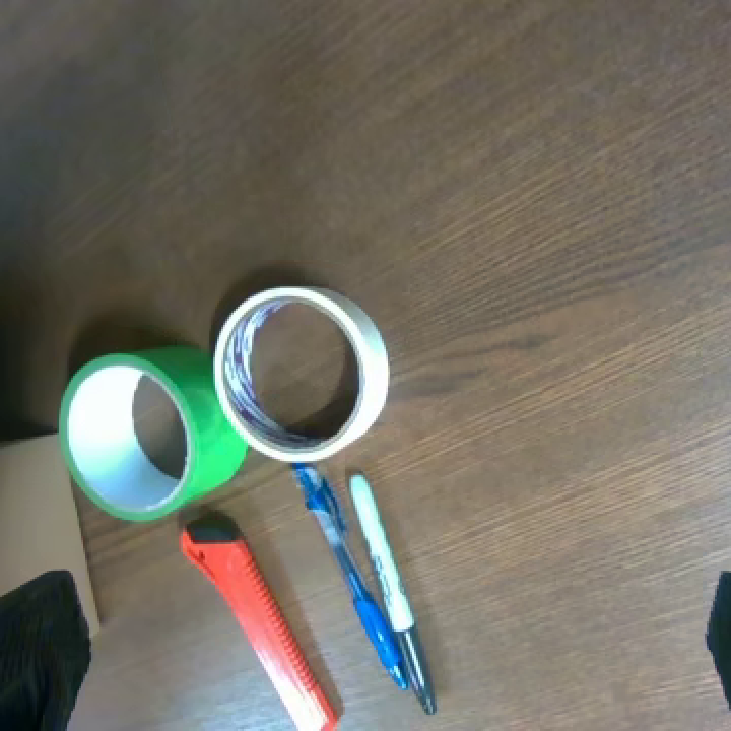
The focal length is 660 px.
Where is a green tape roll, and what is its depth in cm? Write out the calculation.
Position in the image: (118, 476)
Edges: (115, 353), (178, 507)
Size in the image = sqrt((178 - 115)**2 + (507 - 353)**2) = 166 px
Real size ~ 8.6 cm
Depth = focal length * real size / size in the image = 660 * 8.6 / 166 = 34.2 cm
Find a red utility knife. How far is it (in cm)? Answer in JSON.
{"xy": [214, 547], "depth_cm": 37.8}
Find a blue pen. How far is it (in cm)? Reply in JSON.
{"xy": [317, 494], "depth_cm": 36.2}
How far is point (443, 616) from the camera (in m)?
0.355
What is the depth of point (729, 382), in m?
0.297
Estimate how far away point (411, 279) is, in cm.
33.8
